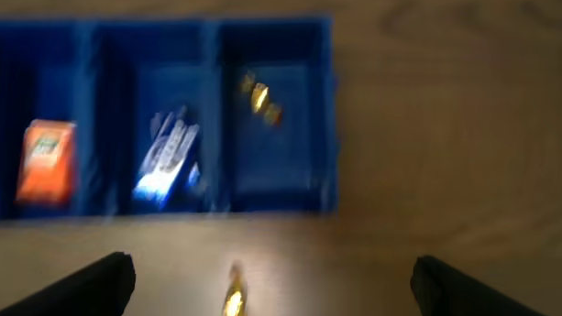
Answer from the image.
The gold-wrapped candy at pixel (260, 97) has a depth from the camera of 32 cm.
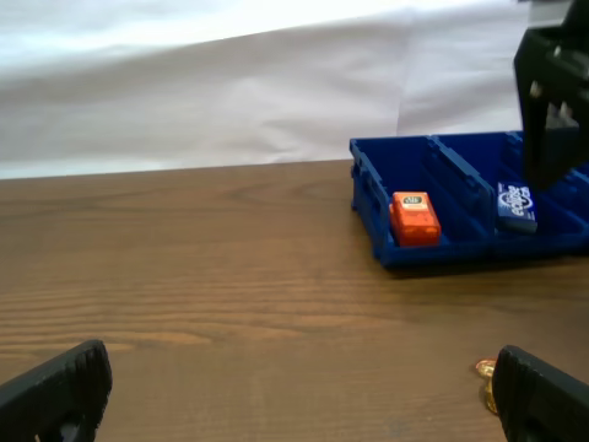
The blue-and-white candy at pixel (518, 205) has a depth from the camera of 39 cm.
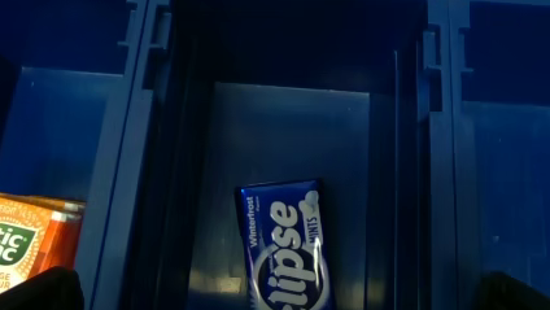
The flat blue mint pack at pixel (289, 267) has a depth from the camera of 17 cm.
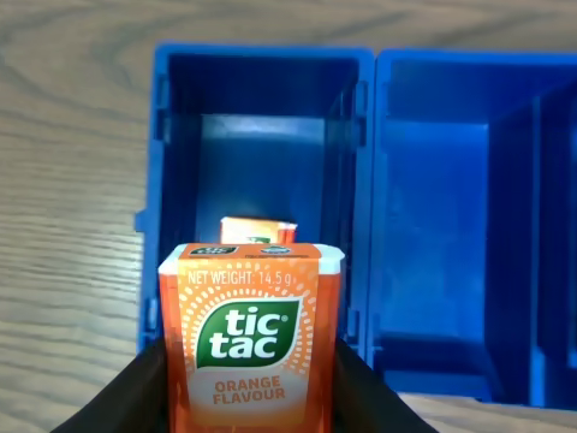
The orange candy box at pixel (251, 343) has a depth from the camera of 8 cm.
